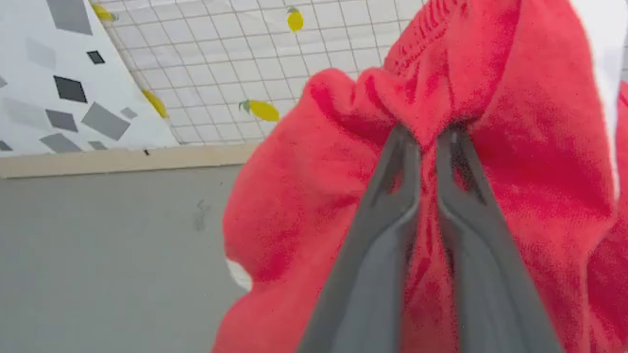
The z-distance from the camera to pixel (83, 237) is 117.1 centimeters.
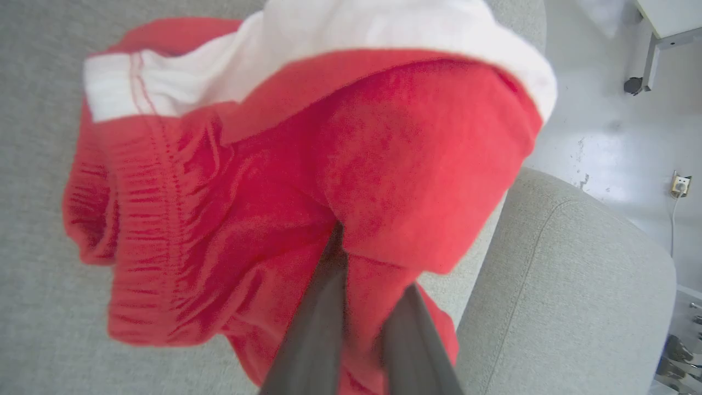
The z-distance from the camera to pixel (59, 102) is 10.3 centimeters.
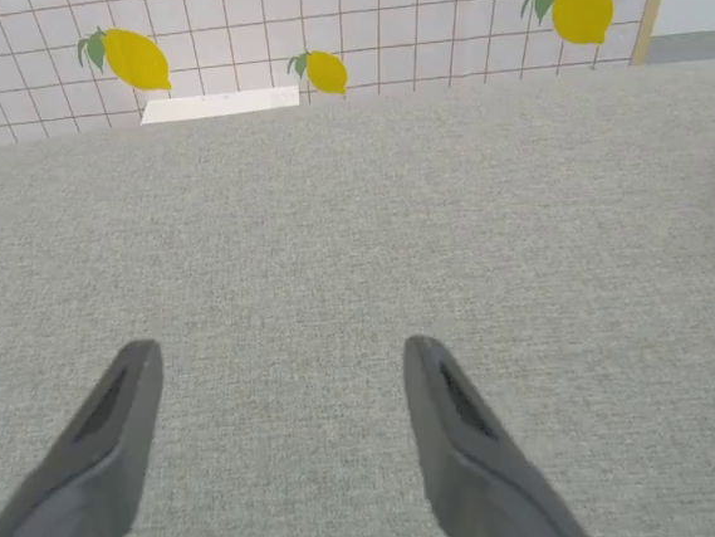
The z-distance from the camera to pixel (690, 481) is 18.1 centimeters.
